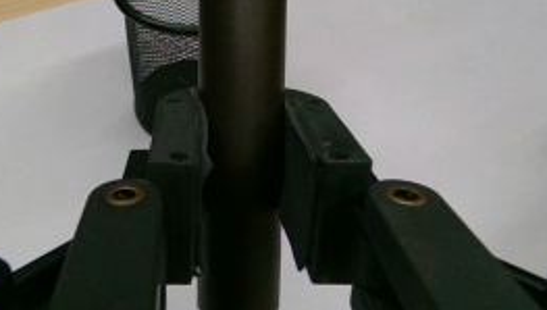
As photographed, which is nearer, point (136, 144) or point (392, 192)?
point (392, 192)

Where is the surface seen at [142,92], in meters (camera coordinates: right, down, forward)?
(-0.081, -0.039, 0.270)

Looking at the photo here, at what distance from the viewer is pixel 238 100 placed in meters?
0.082

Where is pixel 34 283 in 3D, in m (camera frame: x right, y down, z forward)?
(-0.033, 0.018, 0.059)

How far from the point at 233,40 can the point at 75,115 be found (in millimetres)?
251

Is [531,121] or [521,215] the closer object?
[521,215]

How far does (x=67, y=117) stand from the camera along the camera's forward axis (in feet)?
0.961

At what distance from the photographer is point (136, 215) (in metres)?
0.059

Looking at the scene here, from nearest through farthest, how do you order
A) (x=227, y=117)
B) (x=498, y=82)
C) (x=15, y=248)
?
(x=227, y=117), (x=15, y=248), (x=498, y=82)

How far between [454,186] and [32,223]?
0.845 feet

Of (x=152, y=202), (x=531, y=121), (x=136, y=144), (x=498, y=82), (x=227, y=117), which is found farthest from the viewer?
(x=498, y=82)

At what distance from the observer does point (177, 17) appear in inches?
11.26

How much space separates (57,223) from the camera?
0.245 meters

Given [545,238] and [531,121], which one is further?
[531,121]

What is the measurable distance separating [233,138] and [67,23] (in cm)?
33.5

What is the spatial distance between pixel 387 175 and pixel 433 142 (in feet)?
0.155

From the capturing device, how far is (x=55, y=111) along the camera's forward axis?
295 mm

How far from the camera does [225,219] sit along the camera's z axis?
8.7 centimetres

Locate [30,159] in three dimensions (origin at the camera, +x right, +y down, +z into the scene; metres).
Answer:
(-0.154, 0.003, 0.268)

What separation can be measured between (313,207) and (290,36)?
1.060 ft

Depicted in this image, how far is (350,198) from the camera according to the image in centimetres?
7.2

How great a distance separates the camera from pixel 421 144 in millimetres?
322

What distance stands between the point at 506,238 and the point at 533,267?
0.019m
